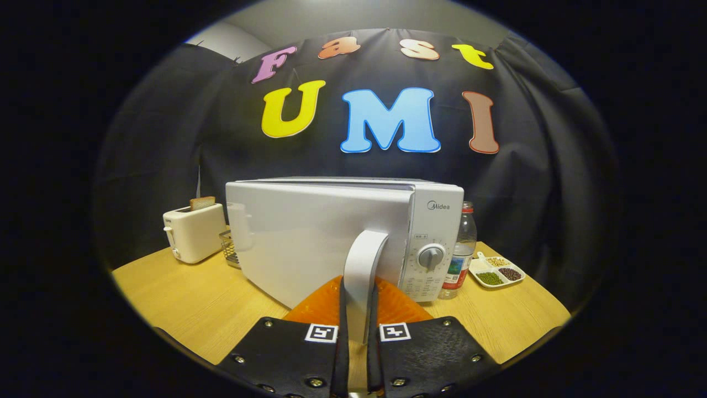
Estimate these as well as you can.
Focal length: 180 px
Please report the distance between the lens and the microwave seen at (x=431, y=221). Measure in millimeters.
231 mm.
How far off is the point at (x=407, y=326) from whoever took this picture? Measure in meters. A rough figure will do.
0.06 m.
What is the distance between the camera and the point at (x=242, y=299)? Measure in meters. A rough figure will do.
0.24 m.
